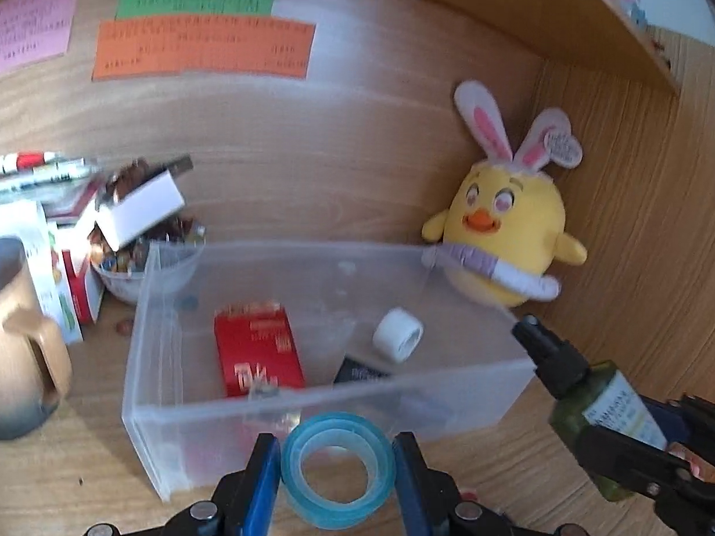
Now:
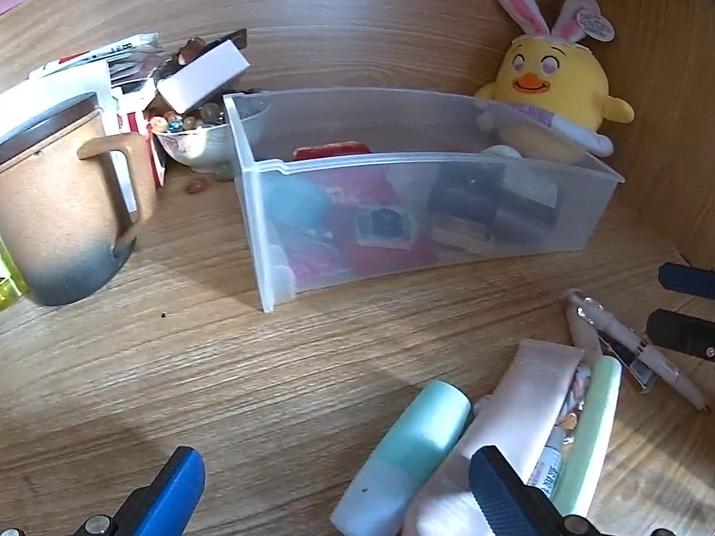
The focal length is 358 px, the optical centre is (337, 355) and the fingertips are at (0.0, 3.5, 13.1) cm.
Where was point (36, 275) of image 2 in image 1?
out of view
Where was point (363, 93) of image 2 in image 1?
[292, 251]
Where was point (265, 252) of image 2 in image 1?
[154, 466]
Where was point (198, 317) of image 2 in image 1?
[107, 492]
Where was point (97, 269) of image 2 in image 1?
[27, 419]
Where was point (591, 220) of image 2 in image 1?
[503, 405]
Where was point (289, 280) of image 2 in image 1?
[182, 479]
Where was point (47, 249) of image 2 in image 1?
out of view
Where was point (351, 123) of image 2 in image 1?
[279, 277]
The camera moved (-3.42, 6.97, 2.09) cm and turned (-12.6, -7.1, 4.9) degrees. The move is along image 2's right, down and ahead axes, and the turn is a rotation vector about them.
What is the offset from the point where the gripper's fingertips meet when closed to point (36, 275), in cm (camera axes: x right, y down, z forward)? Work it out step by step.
Same point in image 1: out of view, so can't triangulate
Estimated depth: about 14.9 cm
Right of the camera: about -17.4 cm
Down from the camera: about -4.6 cm
From the fingertips = (right, down, depth) - fingertips = (-17.4, -4.6, 14.9) - (0.0, 3.5, 13.1) = (-17.4, -8.1, 1.8) cm
If I closed now, would that point be between the fingertips? no
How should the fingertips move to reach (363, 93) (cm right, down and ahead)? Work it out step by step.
Same point in image 1: (292, 251)
Lens distortion: too large to triangulate
Estimated depth: about 22.9 cm
Right of the camera: about 2.1 cm
Down from the camera: about -20.8 cm
From the fingertips = (right, down, depth) - fingertips = (2.1, -20.8, 22.9) - (0.0, 3.5, 13.1) = (2.1, -24.3, 9.8) cm
If I closed now, would that point be between the fingertips? no
